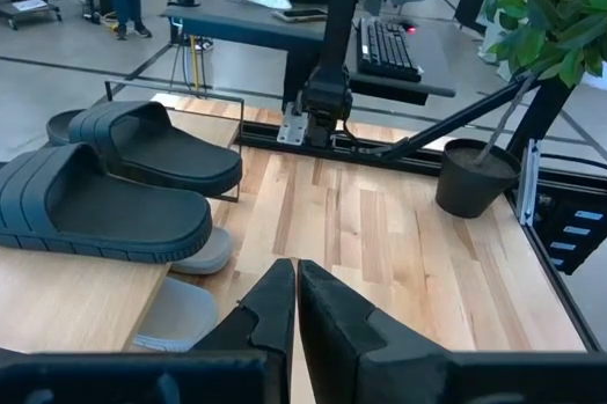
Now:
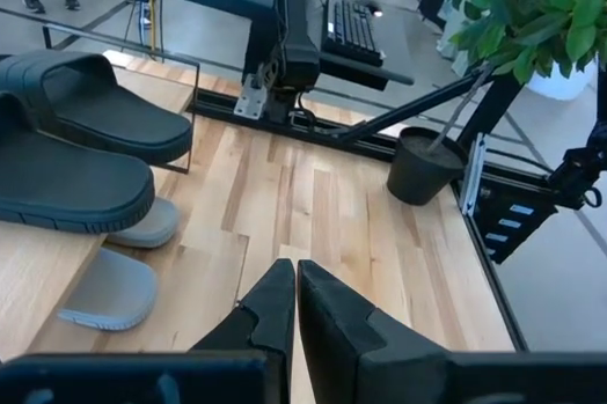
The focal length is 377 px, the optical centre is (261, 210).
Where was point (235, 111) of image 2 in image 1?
[278, 139]
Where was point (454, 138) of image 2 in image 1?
[504, 146]
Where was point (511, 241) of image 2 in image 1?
[580, 249]
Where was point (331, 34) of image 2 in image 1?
[366, 55]
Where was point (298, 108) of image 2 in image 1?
[339, 130]
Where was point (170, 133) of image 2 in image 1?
[222, 166]
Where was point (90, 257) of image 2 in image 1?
[158, 285]
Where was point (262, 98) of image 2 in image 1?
[303, 124]
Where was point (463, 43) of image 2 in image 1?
[502, 53]
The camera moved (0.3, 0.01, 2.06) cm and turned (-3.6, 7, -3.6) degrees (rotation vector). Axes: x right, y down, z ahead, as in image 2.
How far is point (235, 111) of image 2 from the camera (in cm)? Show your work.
Match in image 1: (278, 139)
Lens distortion: small
With the camera's turn undone = (278, 139) rotated by (3.6, -7, 3.6) degrees = (237, 114)
Disparity in y = 114 - 111 = 3 px, too small to triangulate
Depth ~ 72.6 cm
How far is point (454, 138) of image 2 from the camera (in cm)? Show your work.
Match in image 1: (504, 146)
Lens distortion: small
With the camera's turn undone = (504, 146) rotated by (3.6, -7, 3.6) degrees = (449, 140)
Disparity in x = 449 - 454 = -5 px, too small to triangulate
Depth ~ 69.7 cm
